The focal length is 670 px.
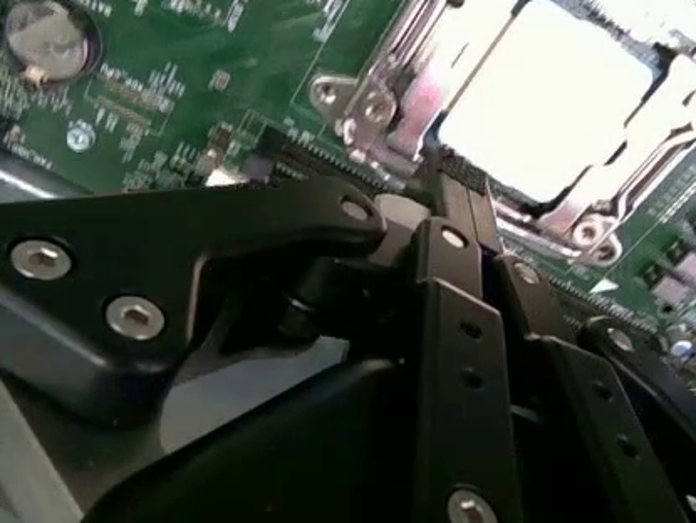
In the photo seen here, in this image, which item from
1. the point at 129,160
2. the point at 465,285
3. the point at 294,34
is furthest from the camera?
the point at 129,160

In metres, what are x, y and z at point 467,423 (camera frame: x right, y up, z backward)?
(0.014, -0.019, -0.077)

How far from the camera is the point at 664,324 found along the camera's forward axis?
0.207 metres

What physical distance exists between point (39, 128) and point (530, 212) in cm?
13.7

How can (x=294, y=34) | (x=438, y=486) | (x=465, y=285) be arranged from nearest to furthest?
(x=438, y=486) < (x=465, y=285) < (x=294, y=34)

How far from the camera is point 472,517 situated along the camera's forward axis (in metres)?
0.066

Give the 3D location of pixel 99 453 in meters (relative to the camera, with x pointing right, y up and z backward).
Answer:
(-0.026, -0.020, -0.072)

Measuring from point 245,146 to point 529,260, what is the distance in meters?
0.089

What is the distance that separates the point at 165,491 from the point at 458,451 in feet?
0.100

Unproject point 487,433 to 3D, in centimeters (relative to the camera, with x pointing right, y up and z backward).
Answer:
(1.6, -2.0, -7.7)

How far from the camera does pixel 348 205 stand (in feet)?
0.384

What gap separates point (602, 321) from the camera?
127 millimetres

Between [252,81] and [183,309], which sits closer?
[183,309]

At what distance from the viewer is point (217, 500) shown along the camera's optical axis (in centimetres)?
6.5

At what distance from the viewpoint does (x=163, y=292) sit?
8.0 cm

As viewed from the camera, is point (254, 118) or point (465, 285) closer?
point (465, 285)

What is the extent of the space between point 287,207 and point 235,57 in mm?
77

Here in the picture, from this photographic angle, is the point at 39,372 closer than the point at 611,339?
Yes

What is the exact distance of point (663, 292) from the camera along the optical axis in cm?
19.4

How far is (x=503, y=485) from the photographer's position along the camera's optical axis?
2.79 inches

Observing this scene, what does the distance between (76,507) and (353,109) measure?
12.4cm

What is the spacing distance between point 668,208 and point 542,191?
0.039 meters

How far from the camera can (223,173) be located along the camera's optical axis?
6.70 inches
